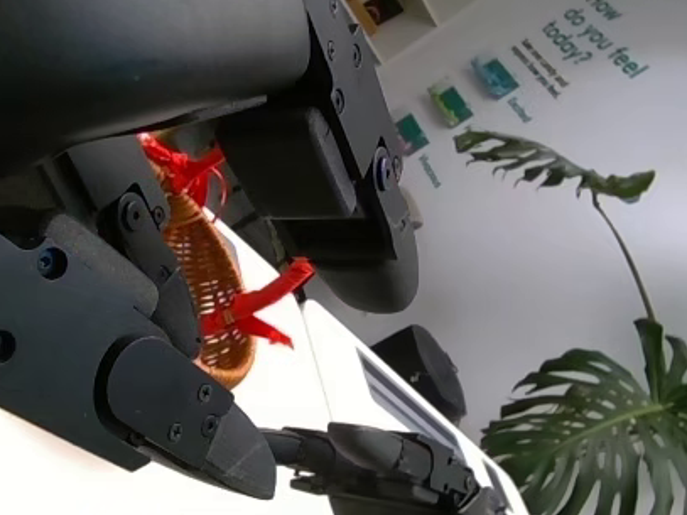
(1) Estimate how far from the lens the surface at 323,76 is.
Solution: I'd estimate 12.4 centimeters.
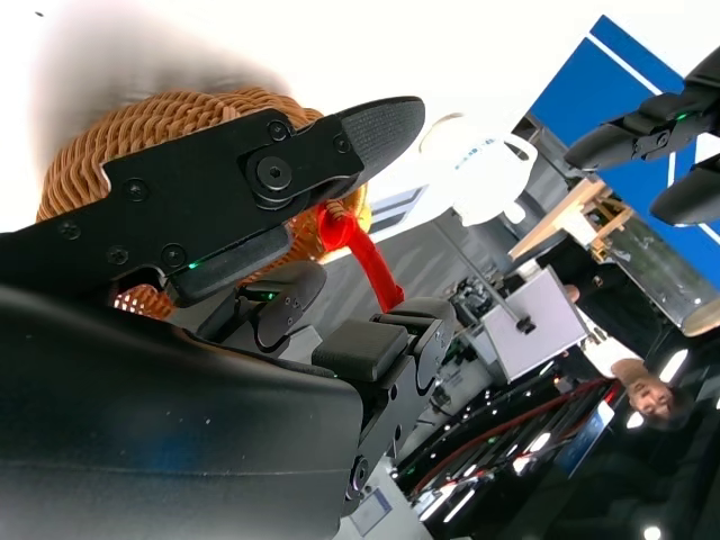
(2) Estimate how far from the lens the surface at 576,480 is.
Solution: I'd estimate 403.0 centimeters.
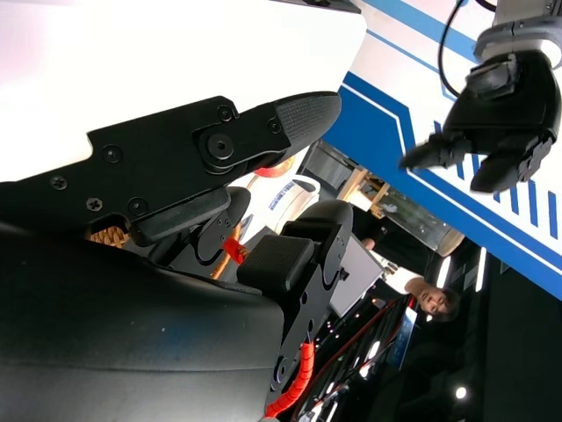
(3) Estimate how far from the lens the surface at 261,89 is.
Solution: I'd estimate 42.7 centimeters.
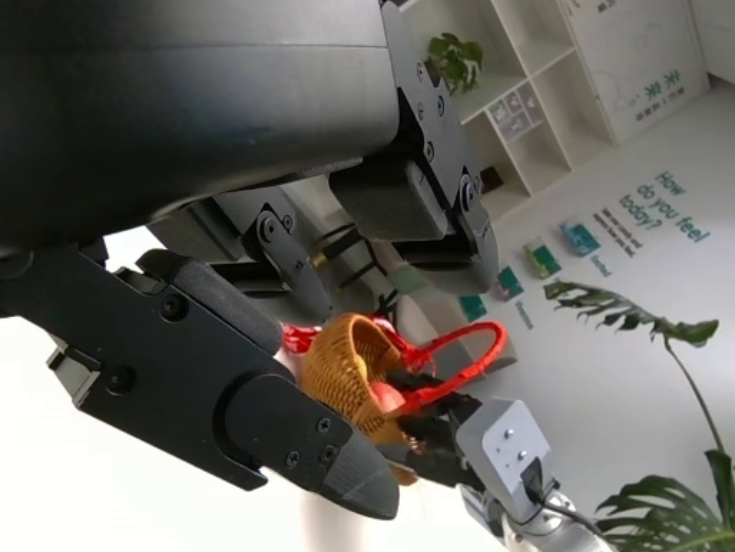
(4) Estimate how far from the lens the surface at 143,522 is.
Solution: I'd estimate 35.1 centimeters.
